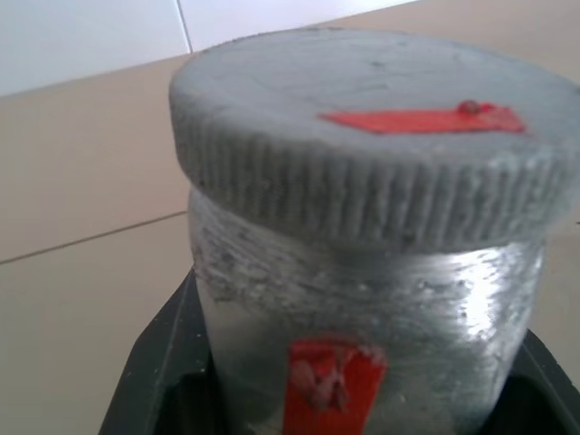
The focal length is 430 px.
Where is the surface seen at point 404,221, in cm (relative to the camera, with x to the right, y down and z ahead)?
(1.3, 0.0, 4.9)

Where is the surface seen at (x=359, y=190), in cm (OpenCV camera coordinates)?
(0.8, -0.3, 4.7)

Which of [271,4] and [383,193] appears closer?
[383,193]

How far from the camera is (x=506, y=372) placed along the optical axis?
0.061m

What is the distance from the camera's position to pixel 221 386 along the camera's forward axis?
0.061 metres

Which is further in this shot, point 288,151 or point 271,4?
point 271,4

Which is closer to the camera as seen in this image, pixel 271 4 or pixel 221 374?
pixel 221 374

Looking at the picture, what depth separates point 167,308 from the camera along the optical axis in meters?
0.071

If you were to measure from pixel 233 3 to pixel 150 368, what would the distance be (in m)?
0.535

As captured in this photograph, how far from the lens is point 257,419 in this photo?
0.059m

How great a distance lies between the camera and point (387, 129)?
0.050 metres

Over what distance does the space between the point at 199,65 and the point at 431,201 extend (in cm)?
3.8

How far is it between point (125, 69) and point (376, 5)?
33.6 centimetres

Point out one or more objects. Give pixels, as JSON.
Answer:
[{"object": "jar", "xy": [368, 326]}]

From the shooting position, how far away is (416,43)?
0.069 meters

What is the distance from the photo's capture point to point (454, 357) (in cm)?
5.4

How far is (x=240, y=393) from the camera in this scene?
59 millimetres
